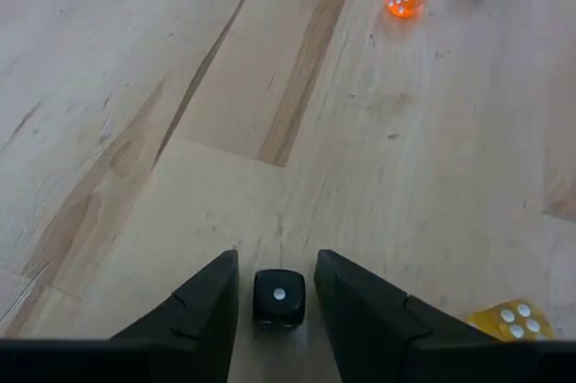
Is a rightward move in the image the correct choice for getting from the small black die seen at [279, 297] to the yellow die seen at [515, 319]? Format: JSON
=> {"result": "yes"}
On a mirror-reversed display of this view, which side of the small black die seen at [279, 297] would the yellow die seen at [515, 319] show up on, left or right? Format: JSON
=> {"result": "left"}
